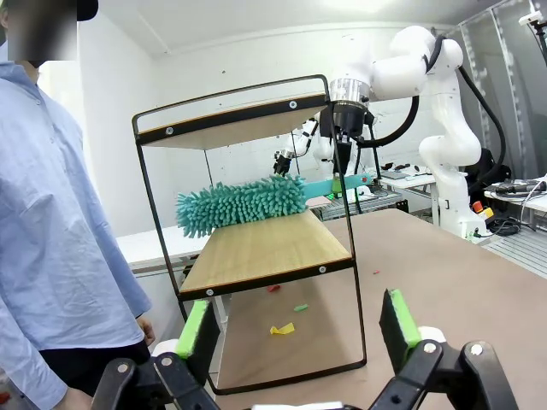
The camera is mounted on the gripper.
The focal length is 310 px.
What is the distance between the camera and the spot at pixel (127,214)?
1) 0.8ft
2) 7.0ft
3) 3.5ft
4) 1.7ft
2
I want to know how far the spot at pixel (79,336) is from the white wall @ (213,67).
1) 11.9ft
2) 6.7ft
1
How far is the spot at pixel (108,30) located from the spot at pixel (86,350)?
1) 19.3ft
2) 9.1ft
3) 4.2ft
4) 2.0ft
2
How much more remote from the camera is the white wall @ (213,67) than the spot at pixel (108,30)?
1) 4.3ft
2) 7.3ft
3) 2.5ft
1
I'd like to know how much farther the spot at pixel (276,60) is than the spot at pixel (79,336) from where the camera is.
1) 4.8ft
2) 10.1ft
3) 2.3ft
2
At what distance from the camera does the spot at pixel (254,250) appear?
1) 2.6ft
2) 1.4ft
2
